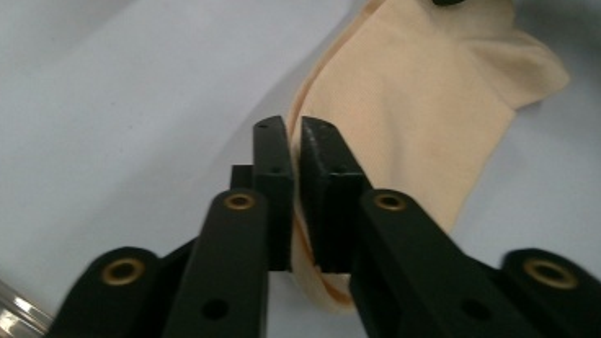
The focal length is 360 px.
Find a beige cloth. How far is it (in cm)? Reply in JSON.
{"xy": [420, 80], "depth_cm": 16.2}
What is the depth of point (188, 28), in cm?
15.4
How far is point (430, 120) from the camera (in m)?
0.154
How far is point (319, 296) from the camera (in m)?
0.100
